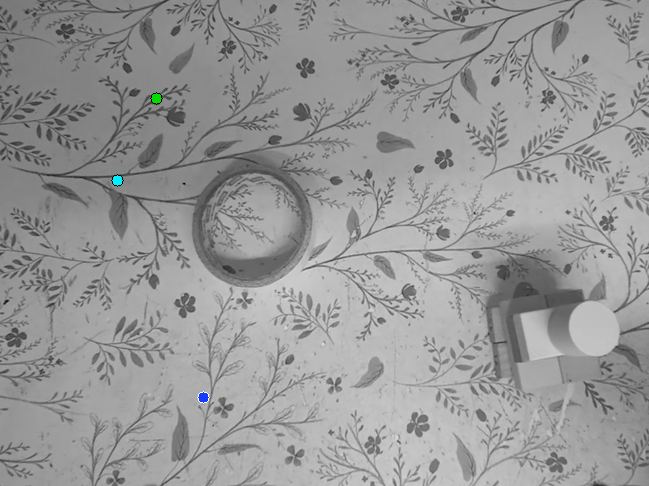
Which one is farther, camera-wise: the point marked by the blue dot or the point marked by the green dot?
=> the point marked by the green dot
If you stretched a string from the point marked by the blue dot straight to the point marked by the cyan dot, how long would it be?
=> 18.0 centimetres
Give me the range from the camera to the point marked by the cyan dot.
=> 38.6 centimetres
